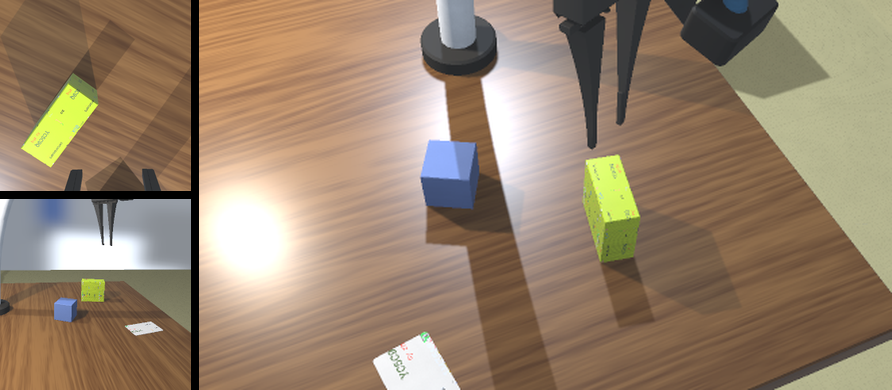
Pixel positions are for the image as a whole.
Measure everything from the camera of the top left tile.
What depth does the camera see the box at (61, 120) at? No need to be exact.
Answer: 26 cm
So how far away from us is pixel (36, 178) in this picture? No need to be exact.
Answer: 35 cm
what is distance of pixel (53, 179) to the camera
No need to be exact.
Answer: 35 cm
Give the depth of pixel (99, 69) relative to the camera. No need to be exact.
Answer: 32 cm
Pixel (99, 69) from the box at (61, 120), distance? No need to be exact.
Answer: 9 cm
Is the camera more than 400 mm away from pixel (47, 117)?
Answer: no
